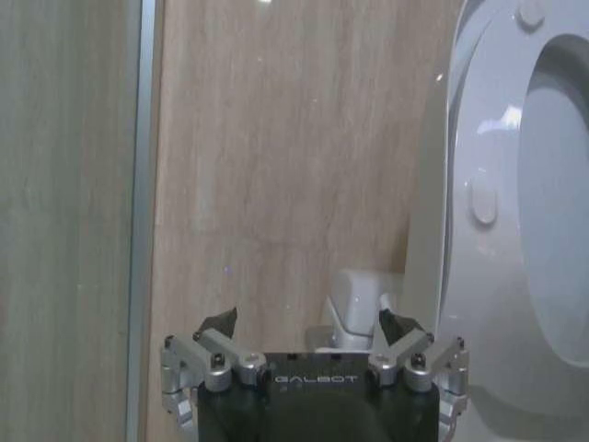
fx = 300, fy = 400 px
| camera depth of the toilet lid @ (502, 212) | 12.8 inches |
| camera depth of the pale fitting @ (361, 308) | 19.4 inches |
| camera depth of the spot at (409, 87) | 25.8 inches |
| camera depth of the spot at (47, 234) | 22.5 inches |
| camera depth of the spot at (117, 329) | 22.2 inches |
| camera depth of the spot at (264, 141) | 24.5 inches |
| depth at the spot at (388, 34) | 25.3 inches |
